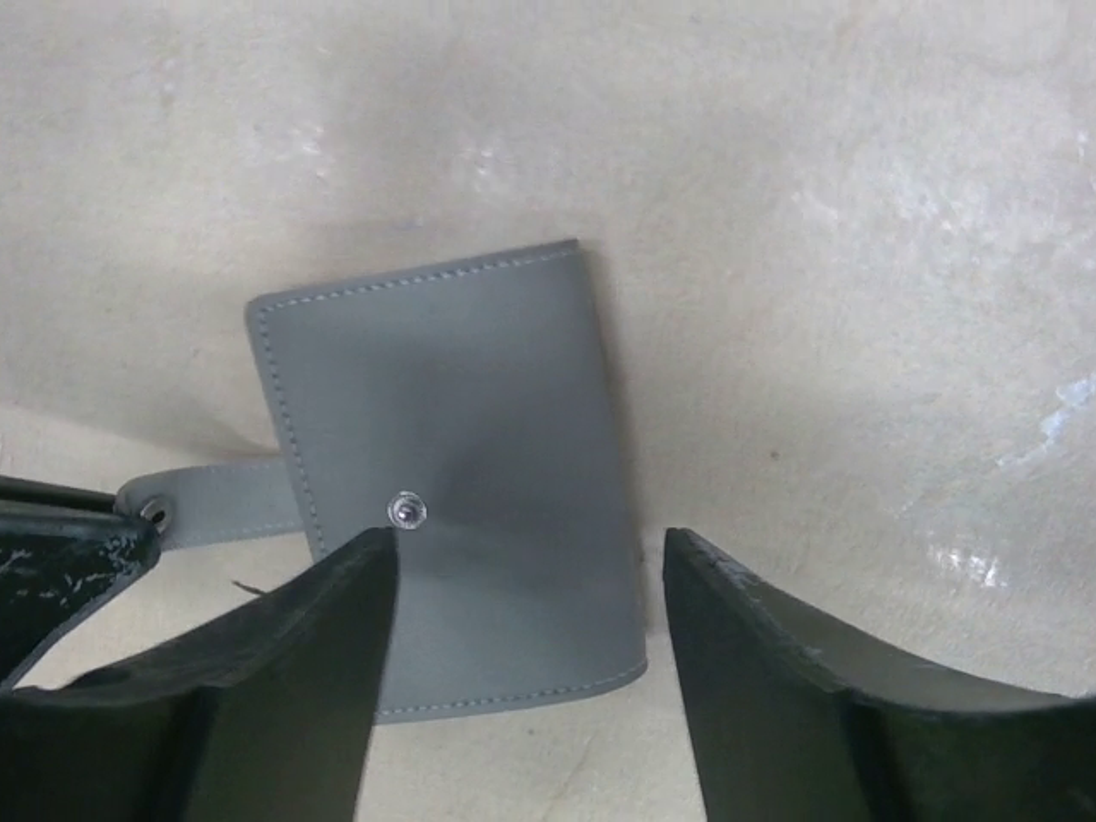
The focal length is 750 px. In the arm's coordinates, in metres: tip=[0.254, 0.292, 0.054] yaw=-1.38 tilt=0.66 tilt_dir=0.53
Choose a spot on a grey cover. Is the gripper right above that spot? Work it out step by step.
Grey cover: at (434, 369)
Spot straight below the gripper: (558, 509)
Offset right in the image ≈ -0.027 m
Offset up in the image ≈ 0.033 m
Image right, in the arm's axes = (cos(yaw), sin(yaw)) = (cos(-1.38), sin(-1.38)) = (0.190, -0.982)
Image up, in the arm's axes = (-sin(yaw), cos(yaw)) = (0.982, 0.190)
Move = offset right · image right + offset up · image up = -0.027 · (0.190, -0.982) + 0.033 · (0.982, 0.190) = (0.027, 0.033) m
Target = tip + move = (0.254, 0.292) + (0.027, 0.033) = (0.281, 0.325) m
Length of the move = √(0.027² + 0.033²) = 0.043 m
Lined up (within 0.02 m)? 0.043 ≥ 0.02, so no
